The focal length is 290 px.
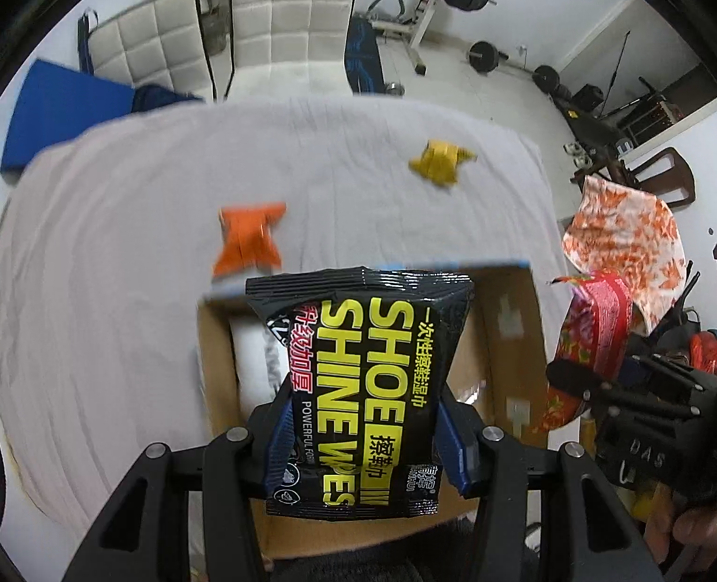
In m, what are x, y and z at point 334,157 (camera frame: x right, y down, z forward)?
(-0.037, -0.204, 0.406)

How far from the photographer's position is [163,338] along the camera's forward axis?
0.31 meters

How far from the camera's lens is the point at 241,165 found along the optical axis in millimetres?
376

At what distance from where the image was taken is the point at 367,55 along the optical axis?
1.21 metres

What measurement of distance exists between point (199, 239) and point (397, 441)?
365 millimetres

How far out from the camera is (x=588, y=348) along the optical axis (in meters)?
0.13

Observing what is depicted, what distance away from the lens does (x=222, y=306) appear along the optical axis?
0.864 ft

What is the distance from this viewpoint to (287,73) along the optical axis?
792mm

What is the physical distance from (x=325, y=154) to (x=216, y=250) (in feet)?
0.70

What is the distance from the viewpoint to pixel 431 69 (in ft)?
5.05

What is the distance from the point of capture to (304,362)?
94mm

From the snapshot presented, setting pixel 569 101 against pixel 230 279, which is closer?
pixel 230 279

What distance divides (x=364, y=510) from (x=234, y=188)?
0.41m

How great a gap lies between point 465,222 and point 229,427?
0.43 metres

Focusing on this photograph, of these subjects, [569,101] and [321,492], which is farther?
[569,101]

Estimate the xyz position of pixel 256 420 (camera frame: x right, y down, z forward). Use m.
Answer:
(-0.033, 0.042, 0.083)

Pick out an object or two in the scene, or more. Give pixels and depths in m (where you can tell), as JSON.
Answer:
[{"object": "grey sheet", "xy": [124, 264], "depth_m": 0.315}, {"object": "yellow packet", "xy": [438, 163], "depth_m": 0.392}, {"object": "open cardboard box", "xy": [510, 339], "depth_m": 0.327}, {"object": "blue mat", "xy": [59, 109]}, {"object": "orange packet", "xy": [248, 239], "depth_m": 0.319}]

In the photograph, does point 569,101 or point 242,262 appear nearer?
point 242,262
